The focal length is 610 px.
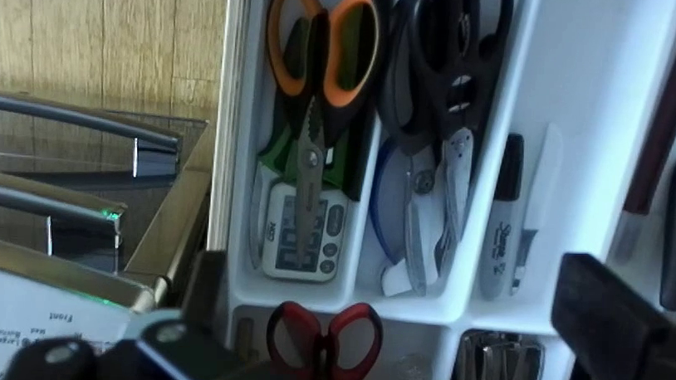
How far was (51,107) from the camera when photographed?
2.401 ft

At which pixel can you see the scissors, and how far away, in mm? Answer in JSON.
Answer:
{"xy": [311, 155], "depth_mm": 455}

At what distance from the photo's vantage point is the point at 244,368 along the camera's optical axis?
0.096 metres

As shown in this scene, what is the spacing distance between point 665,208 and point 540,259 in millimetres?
109

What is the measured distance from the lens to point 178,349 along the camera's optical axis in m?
0.107

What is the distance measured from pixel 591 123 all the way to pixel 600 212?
0.071m

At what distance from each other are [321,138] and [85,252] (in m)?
0.216

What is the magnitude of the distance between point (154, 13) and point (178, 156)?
47.8 centimetres

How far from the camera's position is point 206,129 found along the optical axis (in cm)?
97.2

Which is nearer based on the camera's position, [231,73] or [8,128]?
[231,73]

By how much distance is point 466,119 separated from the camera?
44.8 cm

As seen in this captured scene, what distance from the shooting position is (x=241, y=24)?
1.231 feet

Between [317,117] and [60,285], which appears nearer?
[60,285]

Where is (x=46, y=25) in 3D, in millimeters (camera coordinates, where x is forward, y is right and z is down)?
(1117, -554, -314)

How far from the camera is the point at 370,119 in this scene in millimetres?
437

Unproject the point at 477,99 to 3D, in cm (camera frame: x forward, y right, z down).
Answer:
(44.8, 9.8, -6.4)

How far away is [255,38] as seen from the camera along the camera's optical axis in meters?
0.414

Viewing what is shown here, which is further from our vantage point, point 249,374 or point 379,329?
point 379,329
